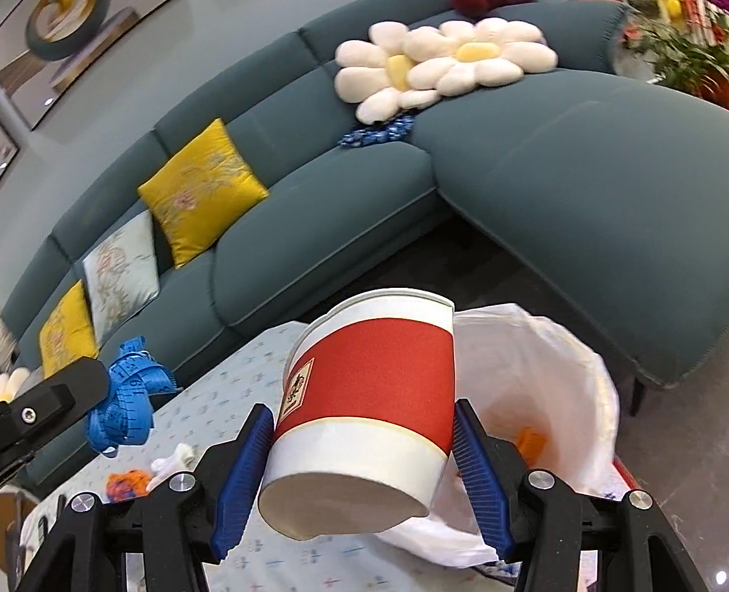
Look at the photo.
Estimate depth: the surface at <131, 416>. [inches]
Its depth is about 4.3 in.
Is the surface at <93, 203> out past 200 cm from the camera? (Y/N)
N
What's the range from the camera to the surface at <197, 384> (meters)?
About 0.591 m from the camera.
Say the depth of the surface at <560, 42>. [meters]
Roughly 0.899 m.
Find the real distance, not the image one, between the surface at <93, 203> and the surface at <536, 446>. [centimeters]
Roughly 175.7 cm.
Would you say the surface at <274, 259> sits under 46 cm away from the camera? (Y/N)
N
